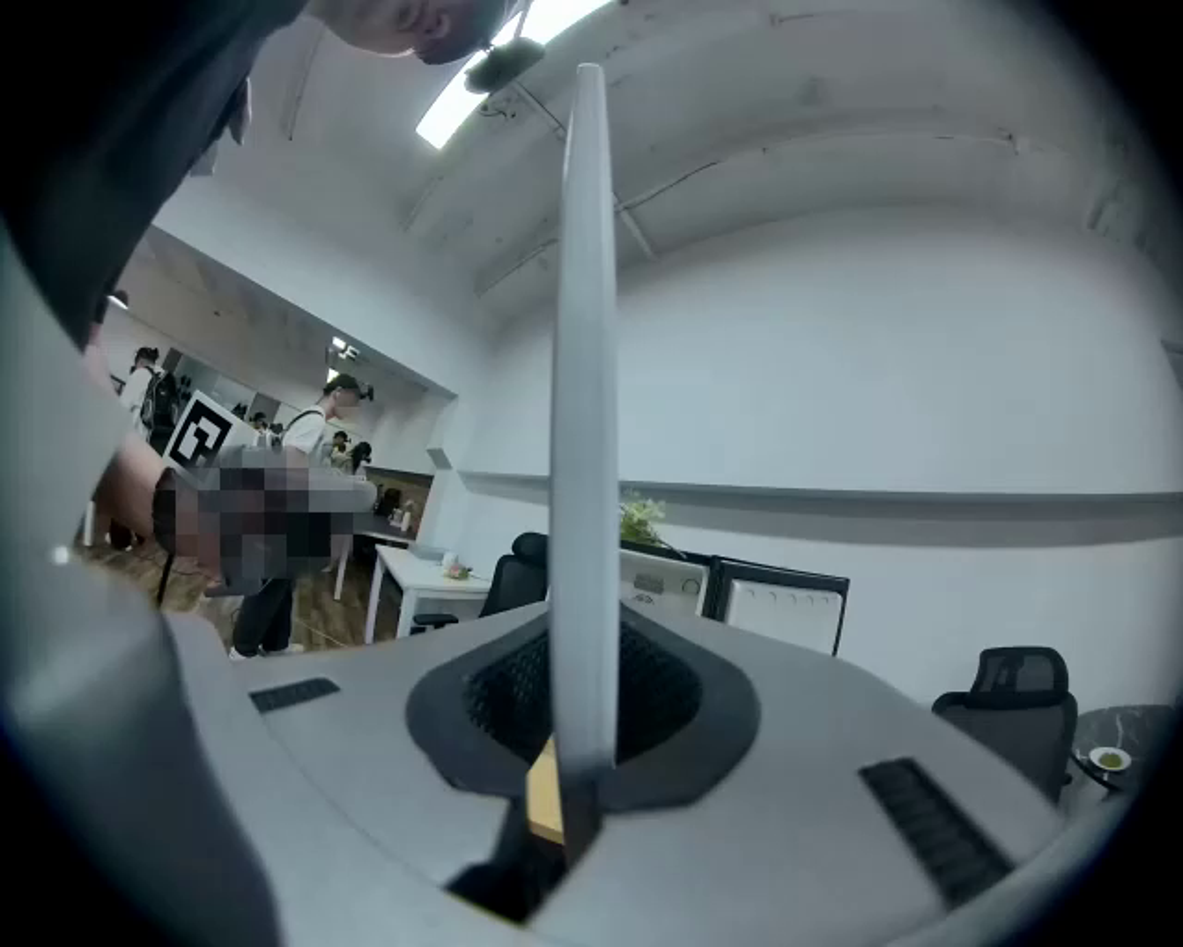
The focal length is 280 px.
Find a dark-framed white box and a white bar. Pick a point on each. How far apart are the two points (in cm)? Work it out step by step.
Dark-framed white box: at (782, 609), depth ≈ 44.0 cm
White bar: at (585, 407), depth ≈ 7.2 cm
Difference in the image plane ≈ 46.9 cm
Depth difference = 44.0 − 7.2 = 36.8 cm
Straight-line distance = √(difference in the image plane² + depth difference²) = √(46.9² + 36.8²) = 59.6 cm
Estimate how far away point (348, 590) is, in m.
1.96
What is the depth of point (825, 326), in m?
0.87
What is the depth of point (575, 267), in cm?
7.3
